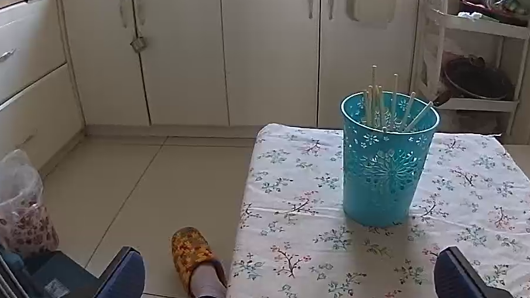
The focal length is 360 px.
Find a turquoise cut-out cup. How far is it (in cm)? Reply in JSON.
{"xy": [383, 166], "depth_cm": 43.4}
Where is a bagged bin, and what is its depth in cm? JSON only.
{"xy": [17, 202], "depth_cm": 79.6}
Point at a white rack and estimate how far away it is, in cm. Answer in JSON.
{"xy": [495, 27], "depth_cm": 97.7}
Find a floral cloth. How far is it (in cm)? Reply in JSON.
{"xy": [349, 295], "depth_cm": 39.0}
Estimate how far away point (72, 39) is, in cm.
134.0
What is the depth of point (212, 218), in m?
1.149
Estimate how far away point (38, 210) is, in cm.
88.1
